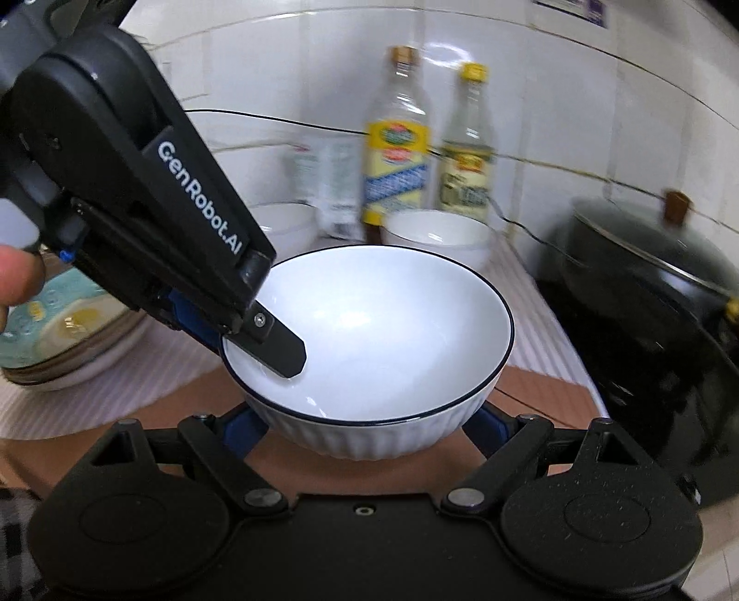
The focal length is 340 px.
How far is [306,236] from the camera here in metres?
0.330

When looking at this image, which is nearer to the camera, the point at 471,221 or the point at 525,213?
the point at 471,221

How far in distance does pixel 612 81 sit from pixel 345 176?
1.394ft

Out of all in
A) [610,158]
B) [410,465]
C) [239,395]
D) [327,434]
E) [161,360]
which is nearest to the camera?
[327,434]

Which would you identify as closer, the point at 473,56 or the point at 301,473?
the point at 301,473

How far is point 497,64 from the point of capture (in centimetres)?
32.9

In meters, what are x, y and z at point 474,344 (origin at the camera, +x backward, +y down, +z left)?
(-0.132, 0.010, -0.044)

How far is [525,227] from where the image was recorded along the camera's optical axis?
0.454 metres

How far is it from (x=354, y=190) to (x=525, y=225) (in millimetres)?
253

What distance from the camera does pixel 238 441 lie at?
10.1 cm

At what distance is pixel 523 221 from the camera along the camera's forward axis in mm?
449

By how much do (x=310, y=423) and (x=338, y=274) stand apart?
0.094m

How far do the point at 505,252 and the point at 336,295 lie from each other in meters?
0.352

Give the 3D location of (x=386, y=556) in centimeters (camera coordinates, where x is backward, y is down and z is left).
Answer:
(-4.4, 3.7, -0.3)

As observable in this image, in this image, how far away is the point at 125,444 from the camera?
0.226 ft

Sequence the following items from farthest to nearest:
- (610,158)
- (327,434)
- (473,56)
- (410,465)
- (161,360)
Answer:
(610,158)
(473,56)
(161,360)
(410,465)
(327,434)

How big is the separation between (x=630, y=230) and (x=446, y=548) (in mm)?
374

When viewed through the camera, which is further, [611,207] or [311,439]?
[611,207]

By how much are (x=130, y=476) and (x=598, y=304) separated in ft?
1.153

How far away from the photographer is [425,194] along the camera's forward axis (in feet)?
1.281

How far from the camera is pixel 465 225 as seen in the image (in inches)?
14.64

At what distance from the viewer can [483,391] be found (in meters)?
0.093

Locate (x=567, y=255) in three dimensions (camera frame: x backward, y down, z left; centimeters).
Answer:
(-31.6, -6.7, -21.7)
